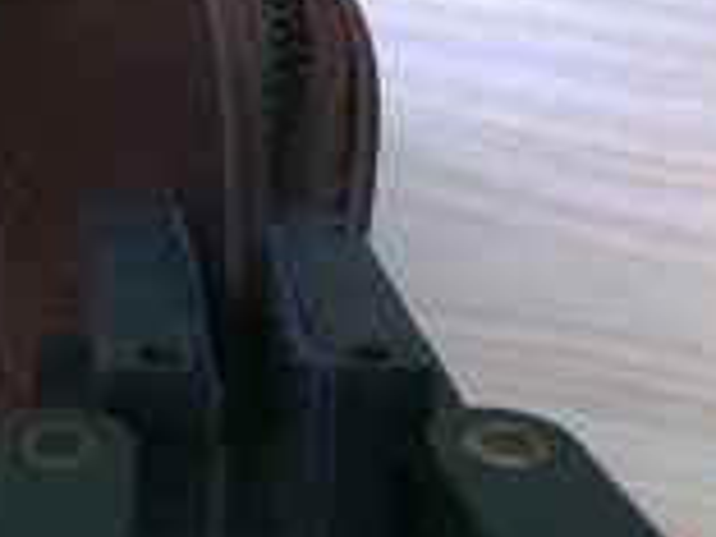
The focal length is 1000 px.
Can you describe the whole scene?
A brown, leathery-looking item with a zipper along its rounded edge fills the upper left. Two dark gripper fingers reach up from the bottom, one on each side of part of its edge. The background on the right is a pale surface with wood grain, and the image is slightly blurry.
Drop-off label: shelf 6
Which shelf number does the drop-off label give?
The label gives shelf 6.
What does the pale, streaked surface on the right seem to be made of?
Light wood or wood-look material
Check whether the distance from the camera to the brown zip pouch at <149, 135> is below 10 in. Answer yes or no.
yes
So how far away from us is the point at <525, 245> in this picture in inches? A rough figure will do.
Maybe 10 in.
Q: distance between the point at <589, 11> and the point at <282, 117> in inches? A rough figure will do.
Looks like 6 in.
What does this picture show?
A close-up of dark gripper fingers at the edge of a brown zipped item on a pale wood-grain surface.
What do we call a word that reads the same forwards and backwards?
It is called a palindrome.
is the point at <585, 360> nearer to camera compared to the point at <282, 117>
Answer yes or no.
no
